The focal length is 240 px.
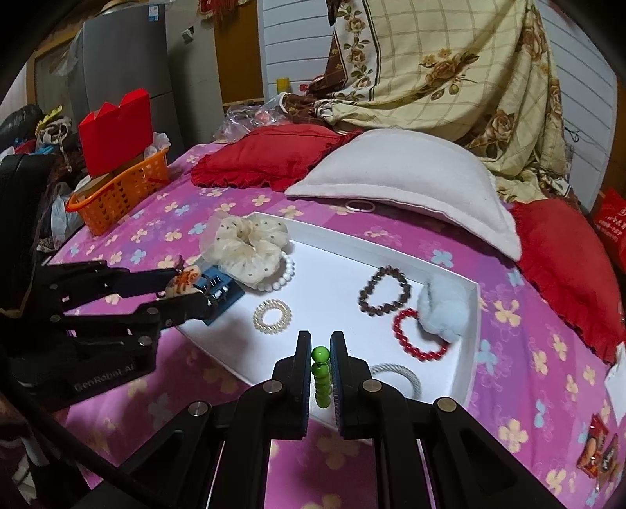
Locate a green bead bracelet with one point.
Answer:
(321, 376)

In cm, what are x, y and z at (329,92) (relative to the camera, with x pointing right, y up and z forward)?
(5.9, 75.6, 76.7)

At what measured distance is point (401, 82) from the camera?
60.9 centimetres

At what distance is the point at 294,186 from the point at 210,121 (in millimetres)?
1362

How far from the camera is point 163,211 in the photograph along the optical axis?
45.9 centimetres

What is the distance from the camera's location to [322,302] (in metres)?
0.274

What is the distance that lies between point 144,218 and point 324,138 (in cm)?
44.9

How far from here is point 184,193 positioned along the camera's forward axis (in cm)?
51.1

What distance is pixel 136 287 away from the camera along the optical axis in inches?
5.61

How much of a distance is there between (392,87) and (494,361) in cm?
90.0

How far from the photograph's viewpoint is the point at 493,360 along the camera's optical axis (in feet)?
0.677

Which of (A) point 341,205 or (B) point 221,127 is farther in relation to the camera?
(B) point 221,127

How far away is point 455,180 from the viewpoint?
316mm

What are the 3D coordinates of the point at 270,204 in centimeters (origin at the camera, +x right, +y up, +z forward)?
(-8.5, 14.0, 43.5)

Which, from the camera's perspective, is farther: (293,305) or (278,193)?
(278,193)

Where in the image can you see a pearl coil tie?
(272, 316)

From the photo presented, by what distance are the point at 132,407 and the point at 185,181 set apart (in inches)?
22.66

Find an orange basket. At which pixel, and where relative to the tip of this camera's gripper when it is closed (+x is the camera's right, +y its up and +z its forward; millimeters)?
[117,192], offset (-474, 242, 275)

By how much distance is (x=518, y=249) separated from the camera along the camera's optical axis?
0.279 meters

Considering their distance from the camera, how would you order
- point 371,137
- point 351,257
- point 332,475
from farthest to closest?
point 371,137, point 351,257, point 332,475
